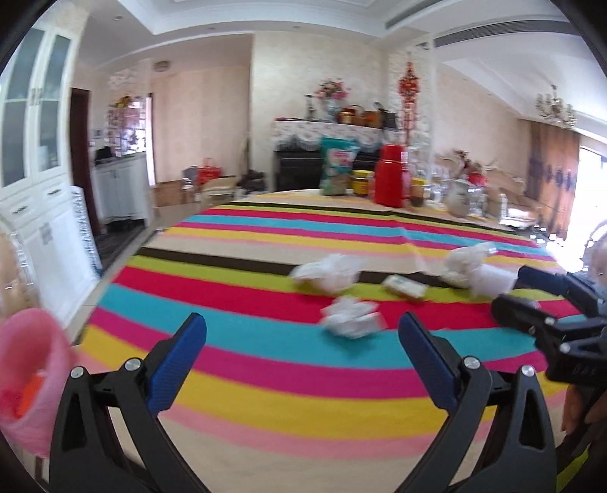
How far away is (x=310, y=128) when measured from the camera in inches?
89.48

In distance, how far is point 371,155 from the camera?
98.99 inches

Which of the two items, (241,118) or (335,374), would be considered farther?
(241,118)

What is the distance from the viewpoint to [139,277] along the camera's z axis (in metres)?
0.364

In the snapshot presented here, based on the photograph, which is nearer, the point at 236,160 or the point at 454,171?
the point at 454,171

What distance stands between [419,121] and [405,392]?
9.011 feet

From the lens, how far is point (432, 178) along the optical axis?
8.512 ft

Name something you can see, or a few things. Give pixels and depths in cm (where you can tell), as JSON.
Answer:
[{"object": "striped table", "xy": [265, 383], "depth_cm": 20.9}, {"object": "pink-lined bin", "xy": [28, 375]}]

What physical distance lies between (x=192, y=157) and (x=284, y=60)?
91.46 inches

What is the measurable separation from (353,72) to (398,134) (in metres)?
1.009

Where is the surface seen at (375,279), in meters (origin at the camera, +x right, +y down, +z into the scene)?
(0.128, 0.053, 0.393)

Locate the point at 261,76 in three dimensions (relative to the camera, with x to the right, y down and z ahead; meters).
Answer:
(-0.479, -2.037, 2.184)

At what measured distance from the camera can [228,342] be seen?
25.8 centimetres

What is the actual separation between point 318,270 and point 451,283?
248 millimetres

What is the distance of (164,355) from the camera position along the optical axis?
0.236 feet

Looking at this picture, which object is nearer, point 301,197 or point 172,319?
point 172,319

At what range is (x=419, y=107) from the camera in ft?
6.590

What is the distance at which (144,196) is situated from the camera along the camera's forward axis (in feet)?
8.411
